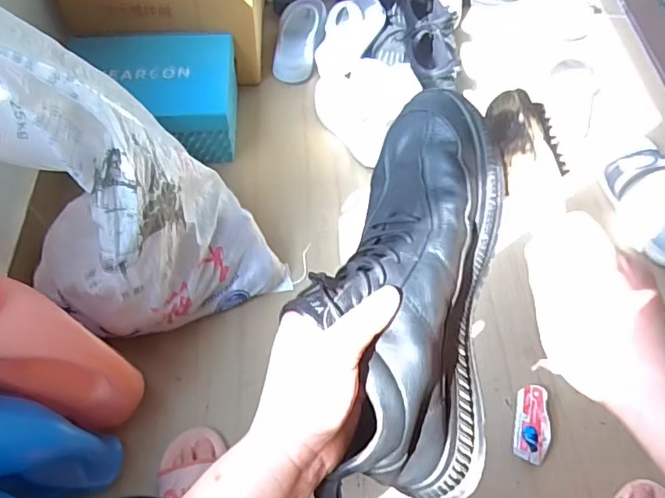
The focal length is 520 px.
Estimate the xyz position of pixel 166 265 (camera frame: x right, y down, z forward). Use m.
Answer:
(-0.237, 0.024, 0.733)

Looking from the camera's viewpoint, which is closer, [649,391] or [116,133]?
[649,391]

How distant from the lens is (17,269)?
84.7 cm

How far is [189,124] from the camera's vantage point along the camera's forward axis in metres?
1.025

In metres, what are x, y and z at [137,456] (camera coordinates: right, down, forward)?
(-0.301, 0.321, 0.783)

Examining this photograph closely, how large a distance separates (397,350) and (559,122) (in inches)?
42.87

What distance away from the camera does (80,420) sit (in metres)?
0.707

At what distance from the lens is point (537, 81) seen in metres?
1.279

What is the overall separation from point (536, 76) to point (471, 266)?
109.1 centimetres

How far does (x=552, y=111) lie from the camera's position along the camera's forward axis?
1.255m

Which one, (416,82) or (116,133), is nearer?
(116,133)

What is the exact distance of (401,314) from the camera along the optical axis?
31.2 cm

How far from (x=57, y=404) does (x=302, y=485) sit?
1.739 feet

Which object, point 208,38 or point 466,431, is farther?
point 208,38

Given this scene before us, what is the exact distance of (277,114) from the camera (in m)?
1.188

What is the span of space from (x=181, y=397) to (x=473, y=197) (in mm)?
663

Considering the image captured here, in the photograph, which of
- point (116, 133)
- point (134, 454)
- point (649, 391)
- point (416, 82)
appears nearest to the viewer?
point (649, 391)

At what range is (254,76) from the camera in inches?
47.85

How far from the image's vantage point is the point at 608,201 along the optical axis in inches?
42.79

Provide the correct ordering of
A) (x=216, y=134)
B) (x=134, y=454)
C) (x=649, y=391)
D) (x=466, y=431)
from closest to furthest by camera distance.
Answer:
(x=649, y=391)
(x=466, y=431)
(x=134, y=454)
(x=216, y=134)

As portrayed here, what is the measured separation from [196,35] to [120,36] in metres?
0.171

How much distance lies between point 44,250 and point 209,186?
0.934ft

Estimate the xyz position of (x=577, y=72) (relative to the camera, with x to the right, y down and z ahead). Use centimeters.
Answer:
(57.4, -41.4, 129.5)
